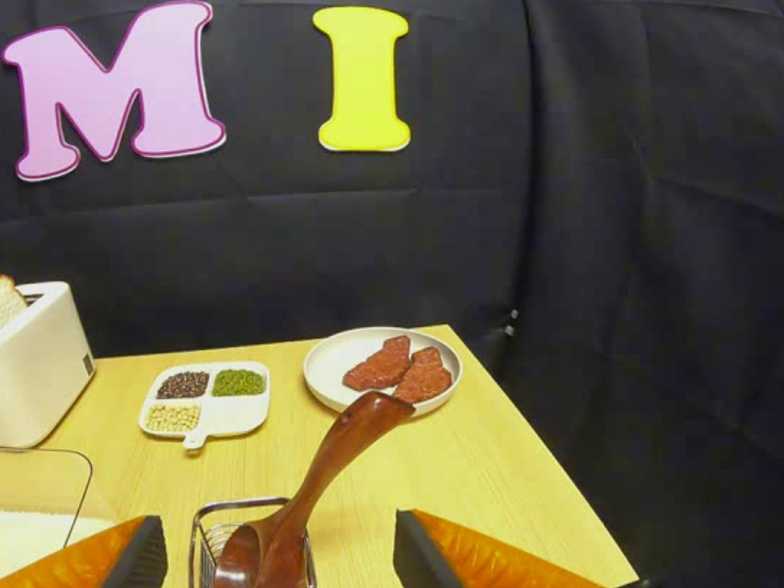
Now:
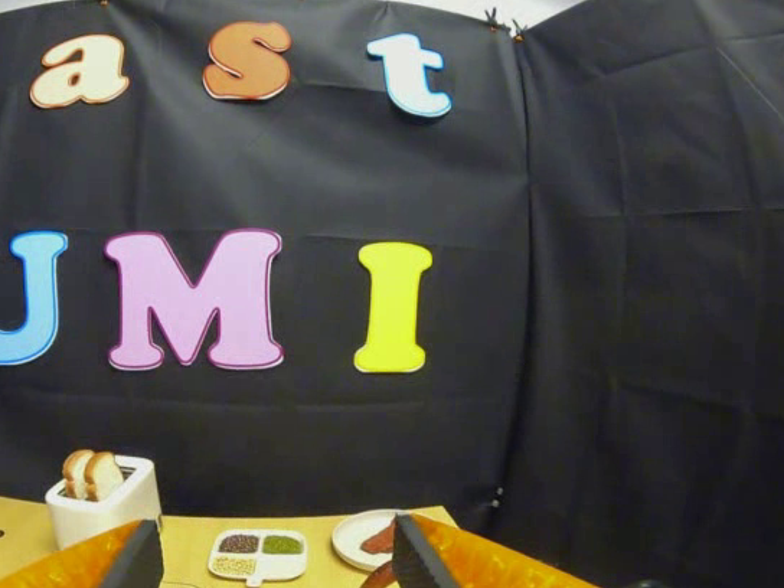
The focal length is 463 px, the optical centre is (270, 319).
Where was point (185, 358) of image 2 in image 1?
[104, 153]
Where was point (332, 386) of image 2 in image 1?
[292, 171]
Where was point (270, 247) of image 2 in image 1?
[199, 16]
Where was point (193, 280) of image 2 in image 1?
[107, 64]
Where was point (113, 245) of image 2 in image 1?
[11, 49]
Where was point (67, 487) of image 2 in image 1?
out of view
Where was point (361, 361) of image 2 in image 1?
[327, 137]
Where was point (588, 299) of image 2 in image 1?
[606, 83]
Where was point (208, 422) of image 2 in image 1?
[138, 230]
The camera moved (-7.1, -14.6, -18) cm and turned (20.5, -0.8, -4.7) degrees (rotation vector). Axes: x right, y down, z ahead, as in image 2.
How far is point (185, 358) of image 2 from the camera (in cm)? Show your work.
In image 1: (104, 153)
Lens distortion: too large to triangulate
Depth by eye ≈ 91.2 cm
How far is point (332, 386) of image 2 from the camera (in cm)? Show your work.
In image 1: (292, 171)
Lens distortion: too large to triangulate
Depth by eye ≈ 94.2 cm
